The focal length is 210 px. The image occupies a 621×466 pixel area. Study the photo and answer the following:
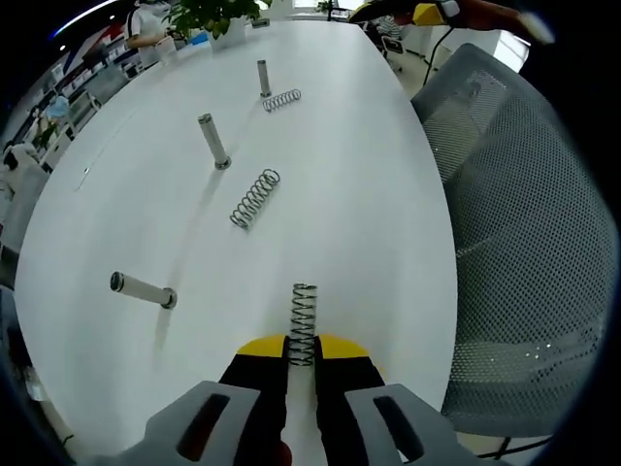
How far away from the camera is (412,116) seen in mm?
224

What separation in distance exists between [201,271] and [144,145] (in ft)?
0.797

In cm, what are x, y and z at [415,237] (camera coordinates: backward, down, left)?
(-14.9, -0.4, -8.9)

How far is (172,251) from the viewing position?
0.145 metres

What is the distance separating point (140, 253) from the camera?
0.472ft

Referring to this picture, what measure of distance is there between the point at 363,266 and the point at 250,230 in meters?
0.087

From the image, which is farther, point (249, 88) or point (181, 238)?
point (249, 88)

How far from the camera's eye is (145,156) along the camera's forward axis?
0.647ft

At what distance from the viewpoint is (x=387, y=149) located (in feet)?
0.621

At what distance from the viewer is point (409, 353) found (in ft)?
0.377

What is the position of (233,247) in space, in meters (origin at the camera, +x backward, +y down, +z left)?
(-0.147, 0.004, 0.054)

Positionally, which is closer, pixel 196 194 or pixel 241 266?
pixel 241 266

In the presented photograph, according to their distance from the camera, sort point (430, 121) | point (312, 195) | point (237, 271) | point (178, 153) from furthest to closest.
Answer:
point (430, 121) → point (178, 153) → point (312, 195) → point (237, 271)

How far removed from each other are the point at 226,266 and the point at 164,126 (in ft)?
0.868

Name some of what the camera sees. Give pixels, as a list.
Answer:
- grey mesh chair [514, 243]

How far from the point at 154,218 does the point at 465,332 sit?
30.2 centimetres

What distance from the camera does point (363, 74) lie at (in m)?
0.282

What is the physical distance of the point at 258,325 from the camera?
4.92 inches
